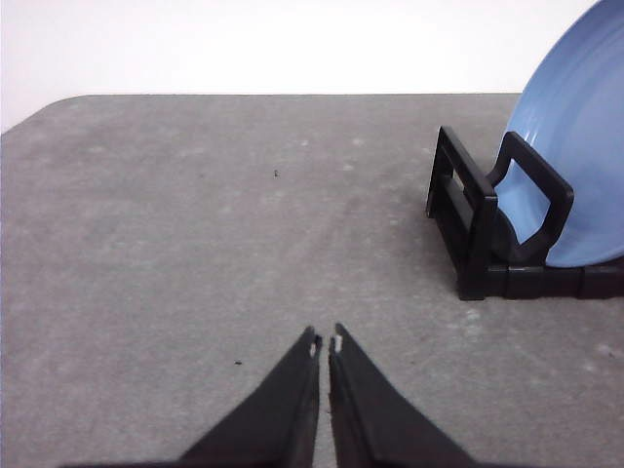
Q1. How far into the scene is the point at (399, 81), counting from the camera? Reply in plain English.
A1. That's 69.3 centimeters.

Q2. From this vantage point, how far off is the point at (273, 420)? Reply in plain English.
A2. The point at (273, 420) sits about 7.8 centimeters away.

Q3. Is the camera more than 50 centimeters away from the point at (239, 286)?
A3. nope

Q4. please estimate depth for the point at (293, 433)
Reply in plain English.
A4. That's 7.5 centimeters.

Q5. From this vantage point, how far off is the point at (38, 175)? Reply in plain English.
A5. I'd say 46.0 centimeters.

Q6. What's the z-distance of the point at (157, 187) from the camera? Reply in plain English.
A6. It's 43.9 centimeters away.

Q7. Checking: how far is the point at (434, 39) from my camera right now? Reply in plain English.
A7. Depth: 66.2 centimeters.

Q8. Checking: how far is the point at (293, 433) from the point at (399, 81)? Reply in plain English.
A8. Straight line: 68.5 centimeters.

